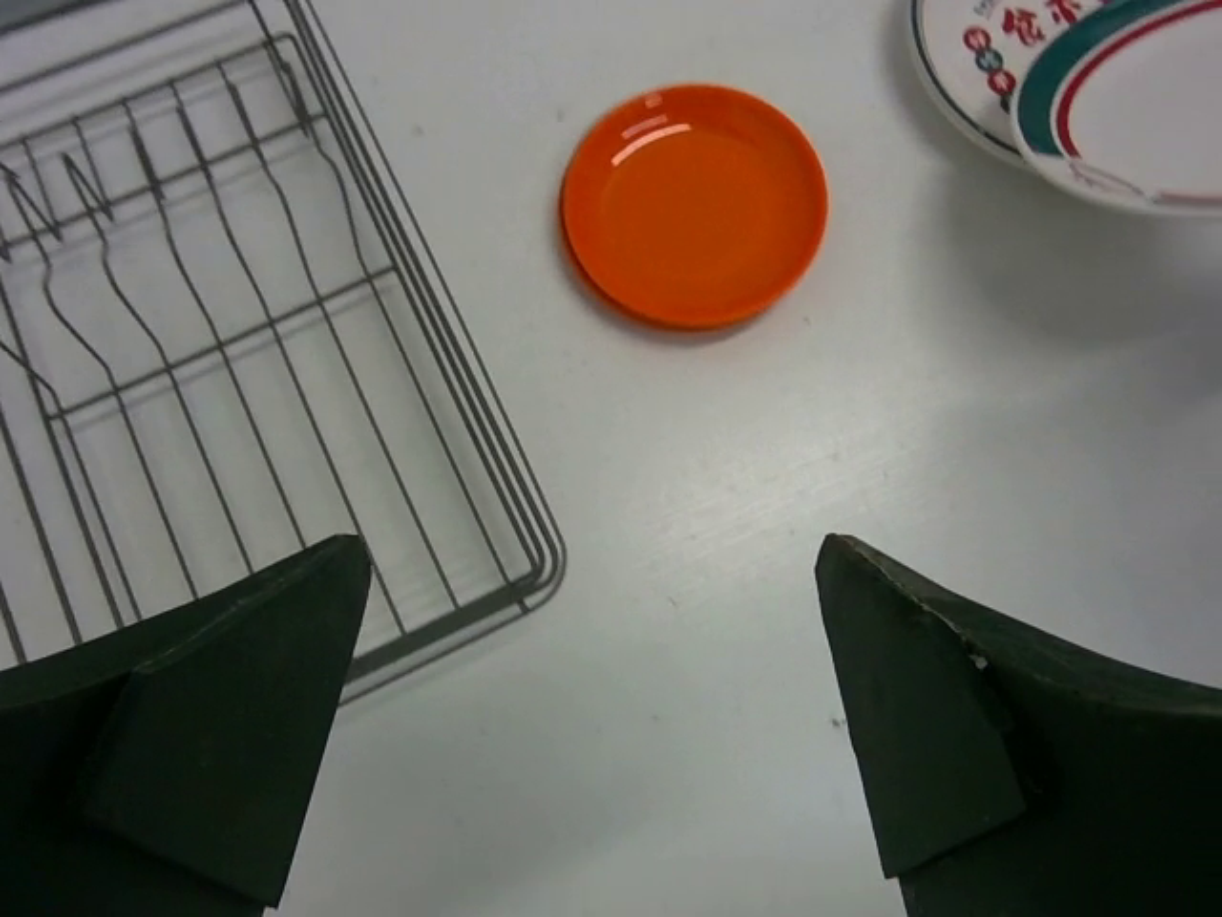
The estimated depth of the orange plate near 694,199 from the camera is 44.3 cm.
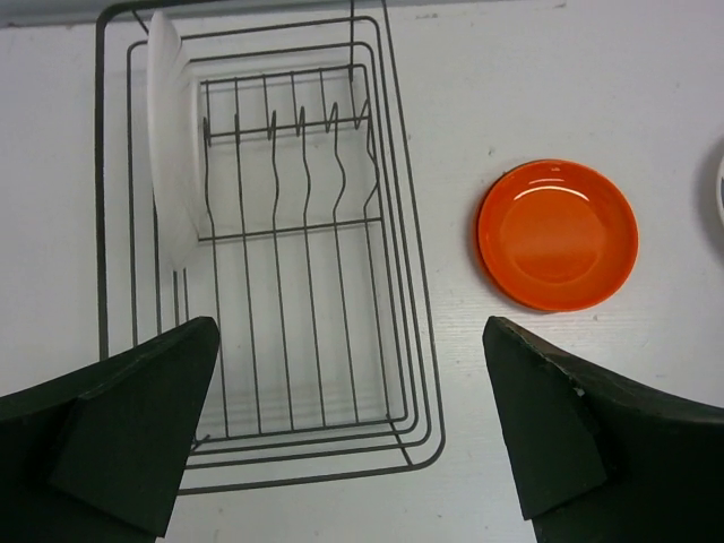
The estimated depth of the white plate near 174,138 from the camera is 29.7 cm.
